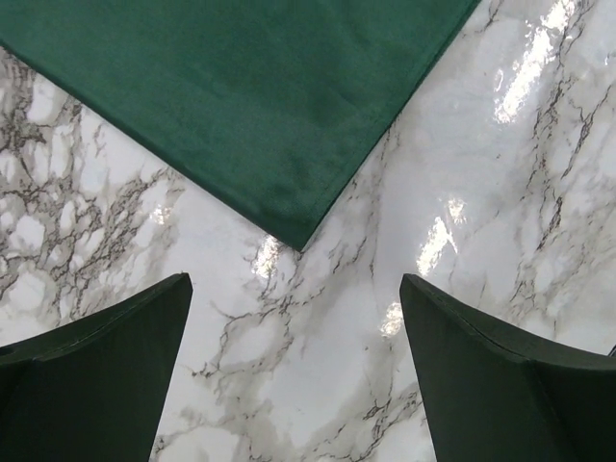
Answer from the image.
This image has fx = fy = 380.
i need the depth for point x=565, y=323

8.5 inches

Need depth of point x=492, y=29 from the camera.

7.3 inches

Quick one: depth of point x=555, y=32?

7.2 inches

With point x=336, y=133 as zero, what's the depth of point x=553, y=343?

-5.0 inches

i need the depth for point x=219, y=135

8.5 inches

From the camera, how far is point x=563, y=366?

2.4 inches

